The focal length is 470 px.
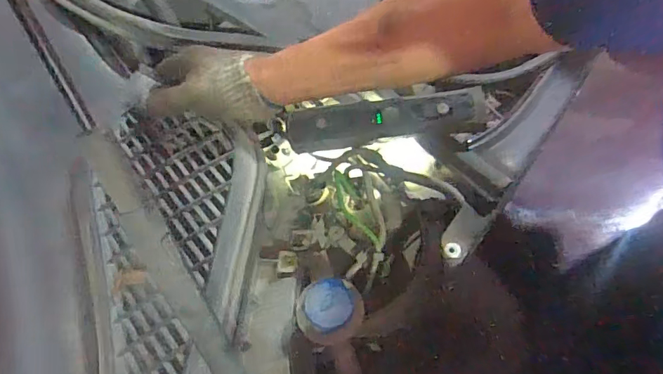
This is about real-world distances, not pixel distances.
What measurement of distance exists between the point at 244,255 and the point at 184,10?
0.435 metres

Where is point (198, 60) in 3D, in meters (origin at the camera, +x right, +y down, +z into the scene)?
(-0.140, -0.132, 0.499)

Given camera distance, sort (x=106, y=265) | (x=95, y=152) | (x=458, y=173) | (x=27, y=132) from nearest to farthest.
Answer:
1. (x=95, y=152)
2. (x=106, y=265)
3. (x=458, y=173)
4. (x=27, y=132)

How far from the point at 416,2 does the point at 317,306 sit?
303 mm

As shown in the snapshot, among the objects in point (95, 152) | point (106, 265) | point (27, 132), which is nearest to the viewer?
point (95, 152)

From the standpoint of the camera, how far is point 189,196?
47.7cm

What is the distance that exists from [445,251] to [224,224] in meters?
0.235

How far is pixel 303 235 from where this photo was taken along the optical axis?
555 mm

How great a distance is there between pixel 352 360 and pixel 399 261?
4.43 inches

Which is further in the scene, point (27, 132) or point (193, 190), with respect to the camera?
point (27, 132)

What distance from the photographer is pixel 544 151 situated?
527 mm

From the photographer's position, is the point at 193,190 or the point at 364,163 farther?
the point at 364,163

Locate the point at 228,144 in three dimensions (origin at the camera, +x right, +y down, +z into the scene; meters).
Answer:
(-0.110, -0.046, 0.508)

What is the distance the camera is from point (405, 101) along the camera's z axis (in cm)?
55.1

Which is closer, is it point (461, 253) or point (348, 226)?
point (461, 253)

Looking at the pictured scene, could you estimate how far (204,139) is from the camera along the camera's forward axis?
1.674 feet

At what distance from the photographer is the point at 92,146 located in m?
0.261

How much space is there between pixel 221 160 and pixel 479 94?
0.298m

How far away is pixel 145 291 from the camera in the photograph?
449 millimetres

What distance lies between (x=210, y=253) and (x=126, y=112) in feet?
0.650

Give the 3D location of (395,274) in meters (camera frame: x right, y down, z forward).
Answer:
(0.069, 0.094, 0.509)

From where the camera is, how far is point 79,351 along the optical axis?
1.482ft

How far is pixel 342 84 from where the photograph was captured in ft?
1.594
